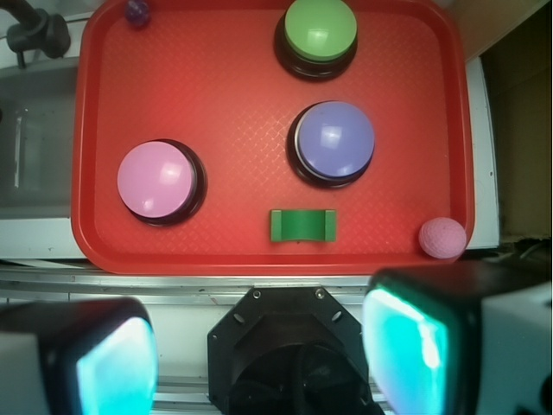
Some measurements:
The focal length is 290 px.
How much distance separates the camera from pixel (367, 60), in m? 0.300 metres
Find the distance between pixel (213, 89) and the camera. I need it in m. 0.298 metres
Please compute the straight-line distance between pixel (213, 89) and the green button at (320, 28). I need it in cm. 12.1 centimetres
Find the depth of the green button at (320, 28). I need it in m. 0.266 metres
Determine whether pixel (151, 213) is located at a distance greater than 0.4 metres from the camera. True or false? False
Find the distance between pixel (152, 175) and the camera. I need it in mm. 261 millimetres
